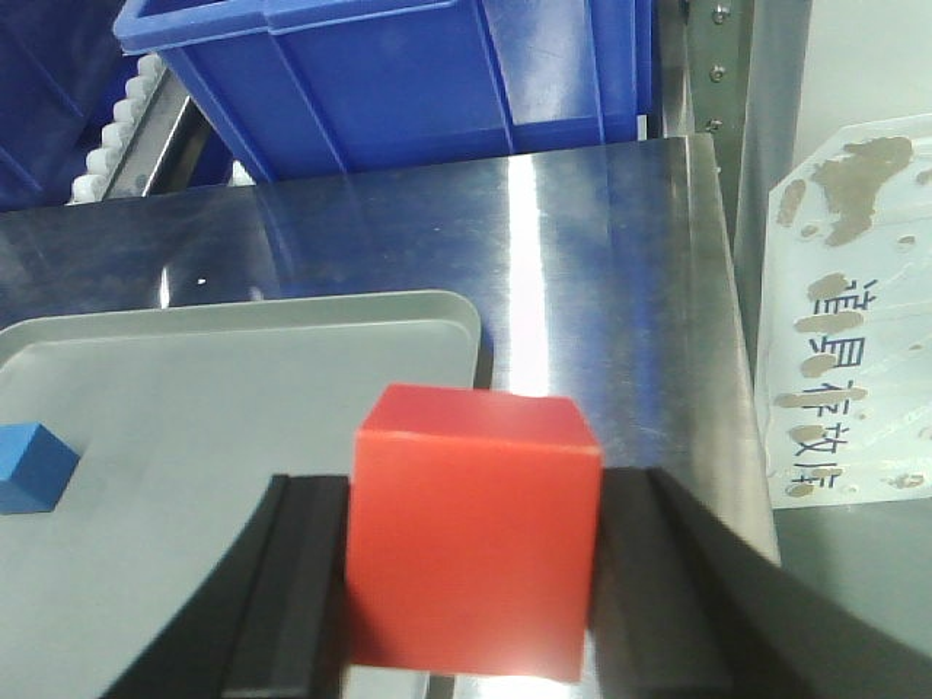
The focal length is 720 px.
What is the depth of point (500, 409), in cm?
11.5
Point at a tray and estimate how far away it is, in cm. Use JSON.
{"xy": [182, 407], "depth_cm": 41.8}
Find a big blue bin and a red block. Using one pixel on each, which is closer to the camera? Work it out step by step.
Big blue bin: at (312, 86), depth ≈ 50.6 cm
Red block: at (474, 495), depth ≈ 9.7 cm
Depths: 9.7 < 50.6
Answer: red block
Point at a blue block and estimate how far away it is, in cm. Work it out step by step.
Location: (37, 462)
Edges: (39, 424), (39, 511)
Apparent size = 511 - 424 = 87 px
Physical size ≈ 4.6 cm
Depth = focal length · physical size / apparent size = 720 · 4.6 / 87 = 38.1 cm
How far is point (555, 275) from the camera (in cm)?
42.2
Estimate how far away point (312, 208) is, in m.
0.53
